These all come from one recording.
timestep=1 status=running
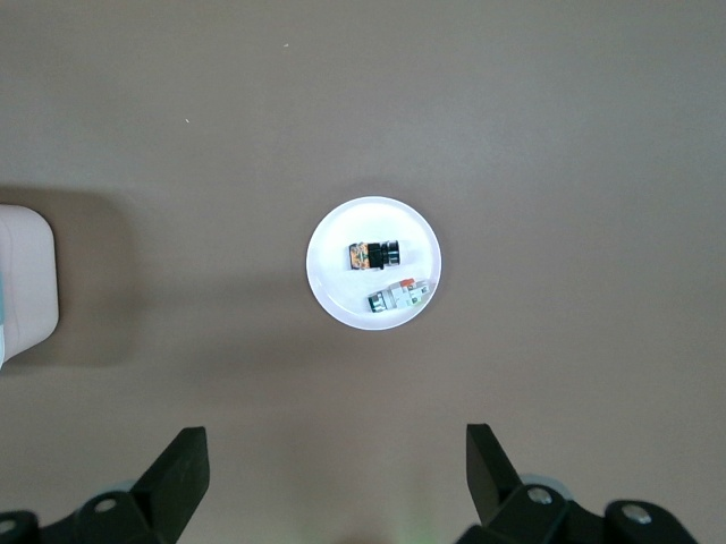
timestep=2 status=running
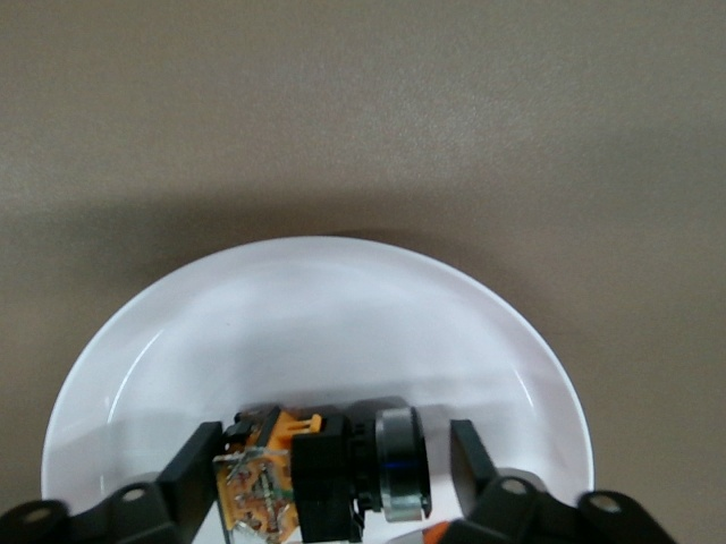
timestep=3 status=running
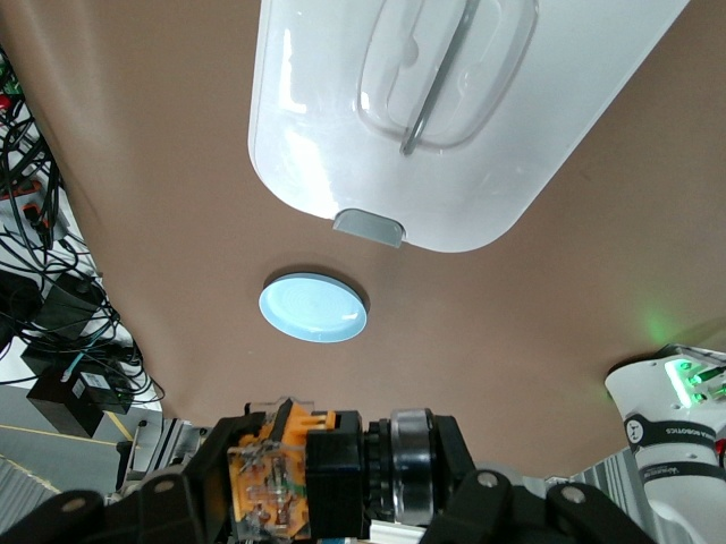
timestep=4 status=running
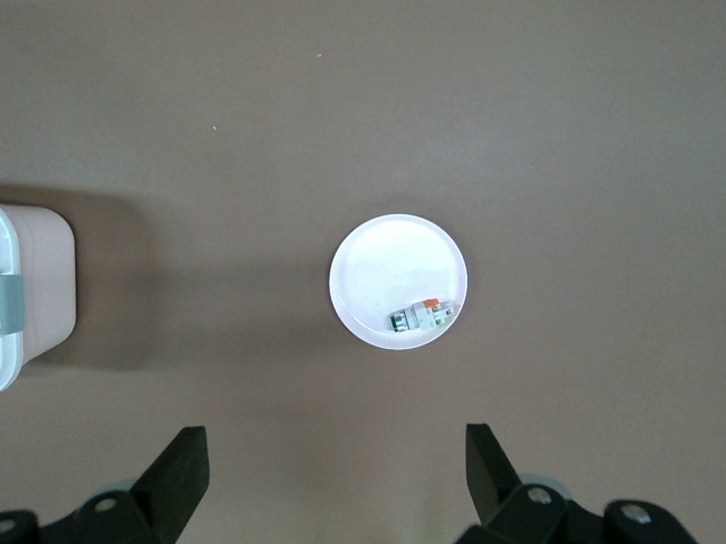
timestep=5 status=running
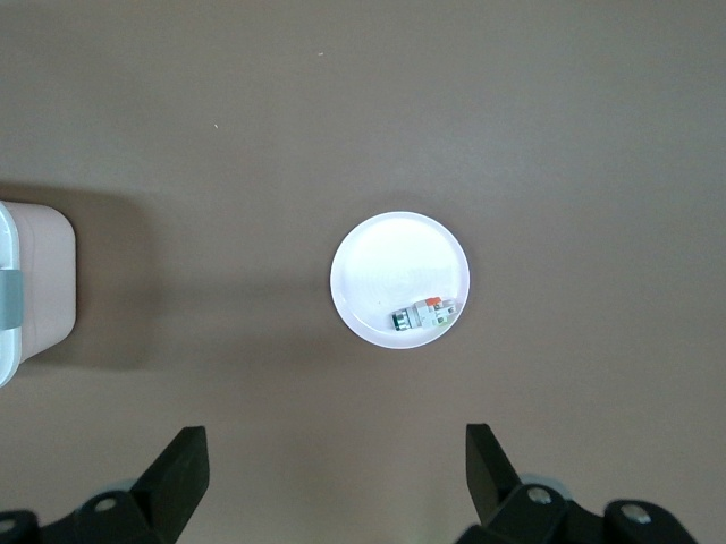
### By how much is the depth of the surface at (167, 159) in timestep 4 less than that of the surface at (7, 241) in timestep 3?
4.1 inches

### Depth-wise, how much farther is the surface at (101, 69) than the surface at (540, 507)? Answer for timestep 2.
1.4 inches

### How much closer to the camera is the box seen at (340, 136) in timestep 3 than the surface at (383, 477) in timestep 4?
12.4 inches

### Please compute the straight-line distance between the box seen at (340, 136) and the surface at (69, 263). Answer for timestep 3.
26.9 inches

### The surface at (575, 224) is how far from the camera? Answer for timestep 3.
22.0 inches

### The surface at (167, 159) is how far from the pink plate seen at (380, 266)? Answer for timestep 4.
12.8 inches

